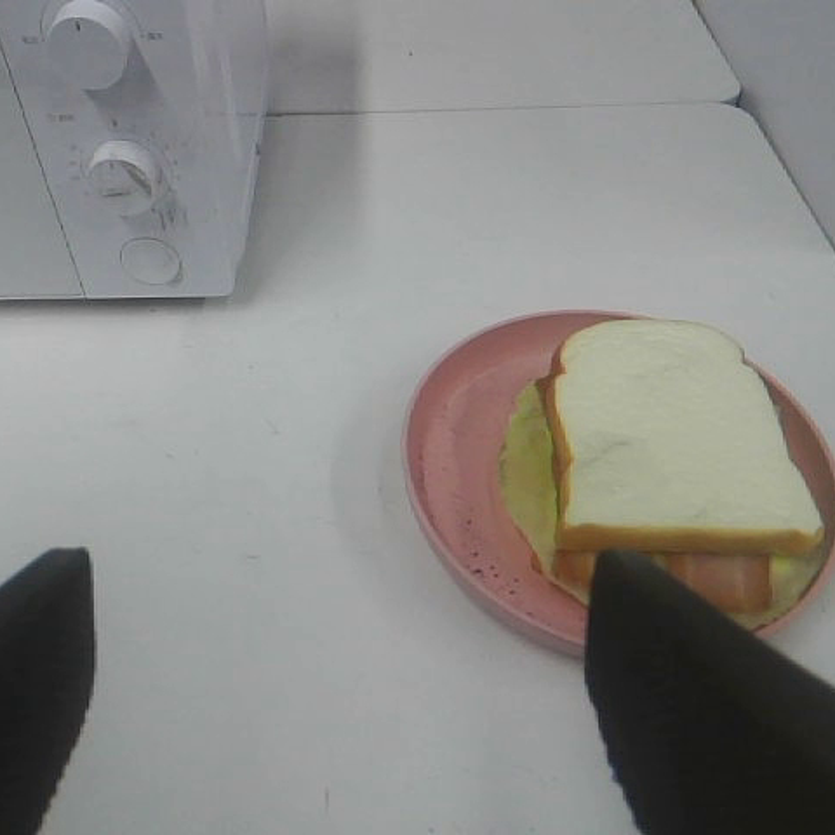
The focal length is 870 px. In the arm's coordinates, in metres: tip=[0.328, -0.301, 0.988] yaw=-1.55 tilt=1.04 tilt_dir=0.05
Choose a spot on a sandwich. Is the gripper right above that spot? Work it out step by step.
Sandwich: at (679, 434)
Spot straight below the gripper: below the picture
Error right in the picture ~ 0.152 m
Error up in the picture ~ 0.183 m
Picture right, in the arm's axes = (cos(yaw), sin(yaw)) = (cos(-1.55), sin(-1.55)) = (0.021, -1.000)
Picture up, in the arm's axes = (-sin(yaw), cos(yaw)) = (1.000, 0.021)
Move = error right * picture right + error up * picture up = 0.152 * (0.021, -1.000) + 0.183 * (1.000, 0.021) = (0.186, -0.148) m
New position = tip + move = (0.328, -0.301) + (0.186, -0.148) = (0.514, -0.449) m
Distance to move = sqrt(0.186**2 + (-0.148)**2) = 0.238 m
Lined up (within 0.02 m)? 0.238 >= 0.02, so no
